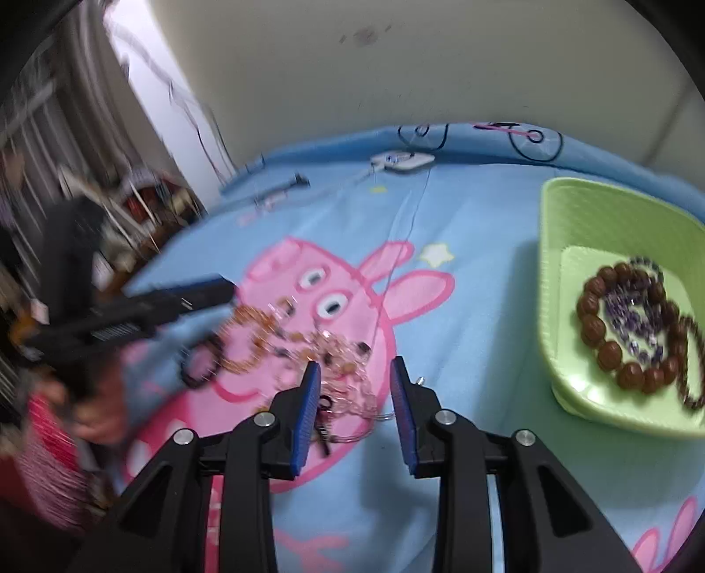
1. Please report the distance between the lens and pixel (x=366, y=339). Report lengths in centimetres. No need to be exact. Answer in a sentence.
The range from the camera to pixel (x=366, y=339) is 17 centimetres.
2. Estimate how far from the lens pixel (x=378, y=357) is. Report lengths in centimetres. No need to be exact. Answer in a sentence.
Pixel (x=378, y=357) is at a depth of 16 centimetres.
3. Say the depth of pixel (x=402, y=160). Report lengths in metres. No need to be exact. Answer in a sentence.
The distance from the camera to pixel (x=402, y=160) is 0.33 metres.
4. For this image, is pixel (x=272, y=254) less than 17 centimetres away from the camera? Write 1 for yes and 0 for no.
0
